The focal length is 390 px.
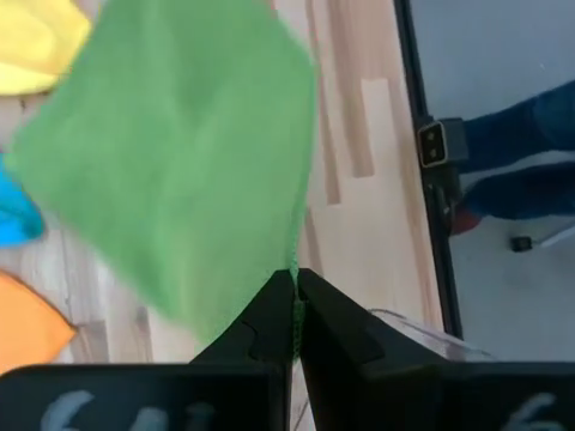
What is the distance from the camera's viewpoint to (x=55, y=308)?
1.222 ft

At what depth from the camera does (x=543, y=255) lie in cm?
141.1

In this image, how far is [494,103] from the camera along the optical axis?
4.680 feet

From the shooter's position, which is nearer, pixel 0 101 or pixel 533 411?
pixel 533 411

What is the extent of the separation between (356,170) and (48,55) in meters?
0.35

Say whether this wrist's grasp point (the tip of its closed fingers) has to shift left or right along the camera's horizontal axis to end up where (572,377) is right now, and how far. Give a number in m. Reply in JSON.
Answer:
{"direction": "right", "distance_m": 0.025}

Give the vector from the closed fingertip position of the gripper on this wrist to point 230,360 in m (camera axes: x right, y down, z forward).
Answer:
(-0.009, 0.002, -0.052)

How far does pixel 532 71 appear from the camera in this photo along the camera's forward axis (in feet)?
4.81

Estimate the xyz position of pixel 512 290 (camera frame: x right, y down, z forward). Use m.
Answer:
(0.761, 0.256, 1.377)

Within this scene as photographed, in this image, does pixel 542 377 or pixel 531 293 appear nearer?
pixel 542 377

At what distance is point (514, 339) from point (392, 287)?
1.17 m

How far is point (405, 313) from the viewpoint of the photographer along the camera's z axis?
0.45 meters

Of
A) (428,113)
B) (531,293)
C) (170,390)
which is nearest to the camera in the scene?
(170,390)

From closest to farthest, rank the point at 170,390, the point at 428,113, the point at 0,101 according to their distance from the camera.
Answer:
the point at 170,390 → the point at 0,101 → the point at 428,113

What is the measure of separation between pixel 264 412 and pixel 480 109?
158.5cm

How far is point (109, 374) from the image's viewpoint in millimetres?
33

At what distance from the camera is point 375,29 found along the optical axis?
467 millimetres

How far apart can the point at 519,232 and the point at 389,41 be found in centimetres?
118.1

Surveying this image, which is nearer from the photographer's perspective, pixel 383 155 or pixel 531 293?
pixel 383 155

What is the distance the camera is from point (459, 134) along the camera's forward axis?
1.373 feet

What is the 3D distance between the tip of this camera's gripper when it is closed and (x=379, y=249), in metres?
0.35

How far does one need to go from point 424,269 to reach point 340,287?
10.1 centimetres

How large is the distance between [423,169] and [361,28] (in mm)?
181

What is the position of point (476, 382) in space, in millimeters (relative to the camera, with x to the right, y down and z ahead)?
(17, 15, 36)

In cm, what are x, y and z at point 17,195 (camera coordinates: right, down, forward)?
(-27.5, -2.0, 37.1)

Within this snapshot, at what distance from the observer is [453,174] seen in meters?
0.43

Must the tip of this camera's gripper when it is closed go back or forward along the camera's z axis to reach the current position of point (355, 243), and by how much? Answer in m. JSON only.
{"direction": "forward", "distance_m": 0.332}
